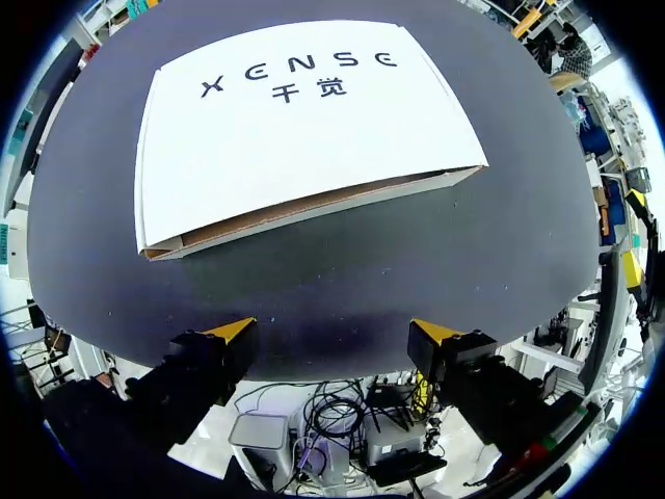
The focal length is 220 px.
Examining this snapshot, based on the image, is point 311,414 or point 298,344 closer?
point 298,344

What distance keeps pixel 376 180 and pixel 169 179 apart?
9.7 cm

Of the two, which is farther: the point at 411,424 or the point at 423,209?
the point at 411,424

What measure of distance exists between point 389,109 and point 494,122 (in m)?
0.157

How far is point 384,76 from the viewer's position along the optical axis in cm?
9.5

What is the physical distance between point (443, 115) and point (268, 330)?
162mm

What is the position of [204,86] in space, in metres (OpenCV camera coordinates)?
(-0.074, -0.089, 0.084)

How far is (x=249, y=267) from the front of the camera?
12.2 centimetres

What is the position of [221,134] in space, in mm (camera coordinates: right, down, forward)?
(-53, -51, 84)

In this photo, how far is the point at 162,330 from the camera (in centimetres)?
11.2

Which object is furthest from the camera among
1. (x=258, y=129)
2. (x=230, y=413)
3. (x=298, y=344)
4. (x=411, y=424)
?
(x=230, y=413)

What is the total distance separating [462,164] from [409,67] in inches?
2.81

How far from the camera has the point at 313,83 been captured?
0.090 m

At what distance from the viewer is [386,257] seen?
0.429 feet

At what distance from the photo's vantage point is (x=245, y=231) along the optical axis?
10.4 centimetres

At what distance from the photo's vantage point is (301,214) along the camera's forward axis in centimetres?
10.4

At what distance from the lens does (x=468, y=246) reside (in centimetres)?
13.8

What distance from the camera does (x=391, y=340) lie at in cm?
12.9

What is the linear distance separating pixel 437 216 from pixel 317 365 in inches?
4.94

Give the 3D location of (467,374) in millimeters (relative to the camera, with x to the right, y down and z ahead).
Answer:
(43, 43, 52)

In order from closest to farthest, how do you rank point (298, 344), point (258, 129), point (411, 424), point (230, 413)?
point (258, 129) → point (298, 344) → point (411, 424) → point (230, 413)

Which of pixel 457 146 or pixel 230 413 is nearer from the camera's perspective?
pixel 457 146

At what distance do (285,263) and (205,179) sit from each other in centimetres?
6.5
